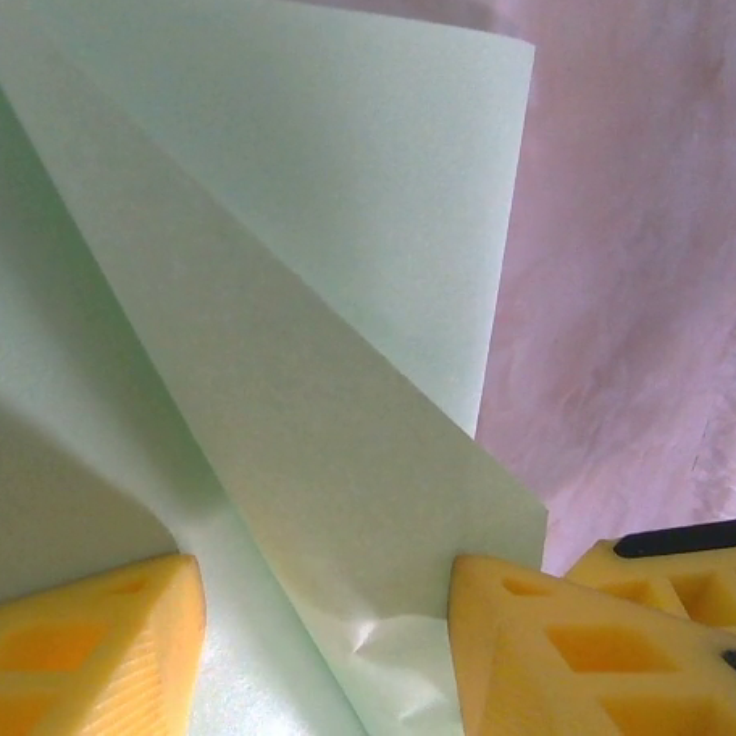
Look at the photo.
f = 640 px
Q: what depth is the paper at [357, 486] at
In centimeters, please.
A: Roughly 8.7 centimetres.
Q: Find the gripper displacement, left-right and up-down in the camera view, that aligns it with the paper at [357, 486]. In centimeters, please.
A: Correction is 0.5 centimetres right and 1.7 centimetres up.
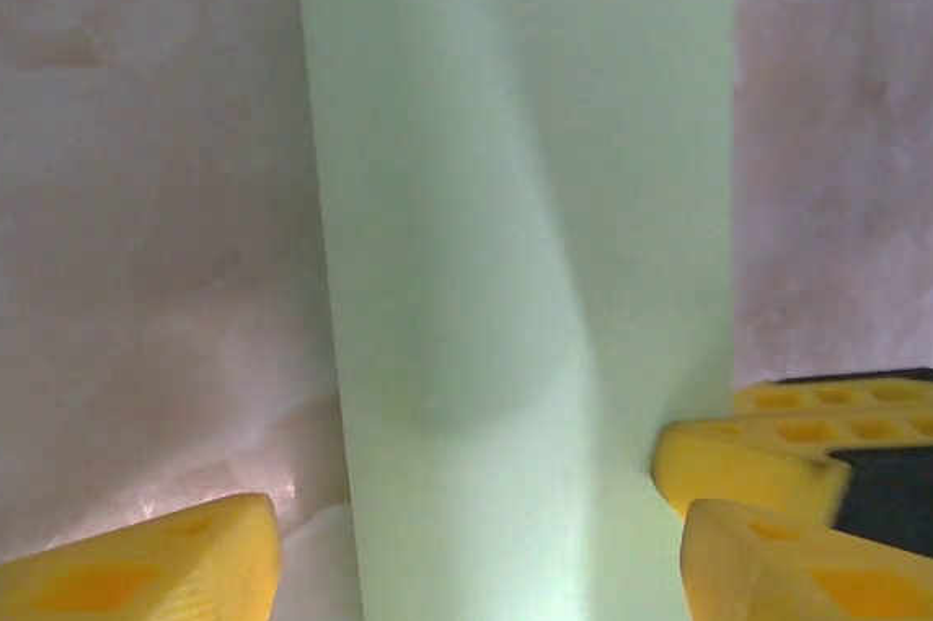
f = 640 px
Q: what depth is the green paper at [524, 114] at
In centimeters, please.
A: Roughly 11.0 centimetres.
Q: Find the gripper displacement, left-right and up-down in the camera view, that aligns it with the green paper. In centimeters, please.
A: Correction is 0.7 centimetres right and 5.1 centimetres up.
